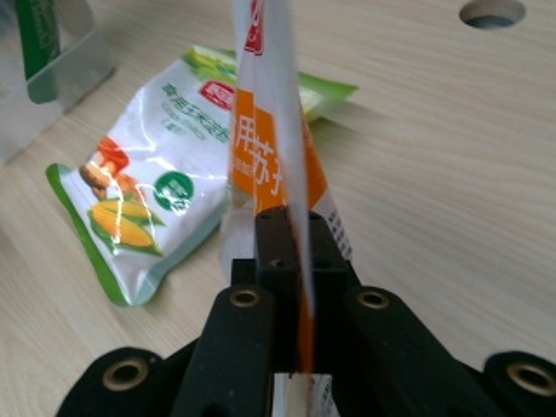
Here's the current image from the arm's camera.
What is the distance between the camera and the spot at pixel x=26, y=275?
27.2 cm
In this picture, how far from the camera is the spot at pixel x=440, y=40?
32.4 cm
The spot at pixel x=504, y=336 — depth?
19.4 cm
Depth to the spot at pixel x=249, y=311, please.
6.7 cm
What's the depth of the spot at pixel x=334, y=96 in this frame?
25.8 cm
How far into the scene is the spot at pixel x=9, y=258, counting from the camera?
28.5 cm
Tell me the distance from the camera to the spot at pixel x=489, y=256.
21.7 cm
